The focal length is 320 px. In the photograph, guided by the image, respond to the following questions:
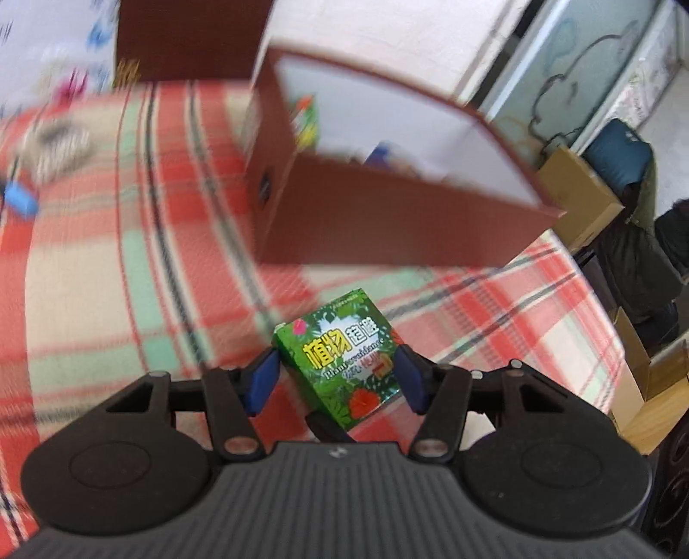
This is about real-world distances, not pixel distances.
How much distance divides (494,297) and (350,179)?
0.217 metres

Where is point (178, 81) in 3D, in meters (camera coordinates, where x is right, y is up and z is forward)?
(-0.219, 0.277, 0.346)

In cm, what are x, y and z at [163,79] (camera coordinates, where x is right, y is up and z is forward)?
(-23.7, 27.6, 33.1)

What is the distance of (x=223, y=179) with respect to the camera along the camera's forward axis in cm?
26.3

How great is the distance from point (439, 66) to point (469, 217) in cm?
54.1

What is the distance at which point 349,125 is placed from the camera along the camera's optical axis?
1.111ft

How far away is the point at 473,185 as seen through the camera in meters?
0.380

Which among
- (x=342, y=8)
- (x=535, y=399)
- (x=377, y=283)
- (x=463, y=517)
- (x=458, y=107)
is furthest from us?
(x=342, y=8)

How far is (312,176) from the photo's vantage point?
0.531 feet

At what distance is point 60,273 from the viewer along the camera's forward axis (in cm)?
15.8

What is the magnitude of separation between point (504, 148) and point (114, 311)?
0.425m

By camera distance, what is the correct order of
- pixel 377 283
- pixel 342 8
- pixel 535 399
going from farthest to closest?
pixel 342 8
pixel 377 283
pixel 535 399

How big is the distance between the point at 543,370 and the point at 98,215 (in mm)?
416

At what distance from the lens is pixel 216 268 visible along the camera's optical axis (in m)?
0.211

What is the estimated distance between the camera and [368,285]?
251 millimetres

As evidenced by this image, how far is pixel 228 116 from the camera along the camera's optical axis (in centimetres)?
31.7

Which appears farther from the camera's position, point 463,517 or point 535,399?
point 535,399

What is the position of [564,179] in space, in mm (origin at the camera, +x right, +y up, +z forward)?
(889, 385, 967)

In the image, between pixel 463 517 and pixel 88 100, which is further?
pixel 88 100

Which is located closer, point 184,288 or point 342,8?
point 184,288

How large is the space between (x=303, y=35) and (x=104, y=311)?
0.480 m

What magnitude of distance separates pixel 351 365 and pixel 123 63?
1.479ft

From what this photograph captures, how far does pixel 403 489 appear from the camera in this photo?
49 mm
